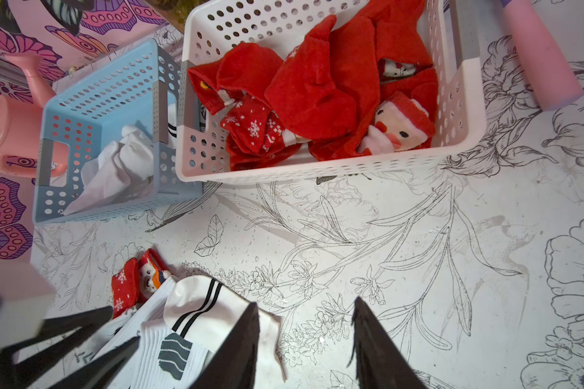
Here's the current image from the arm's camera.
Q1. Taking the red snowflaked sock @ (314, 108) as the fixed target, in which direction, right or left, must the white basket @ (224, 23) travel within the frame?
[a] right
[b] left
A1. a

Q2. Which way in the image, up or down, should the robot move the red snowflaked sock @ (314, 108) to put it at the white basket @ (224, 23)?
[a] down
[b] up
A2. b

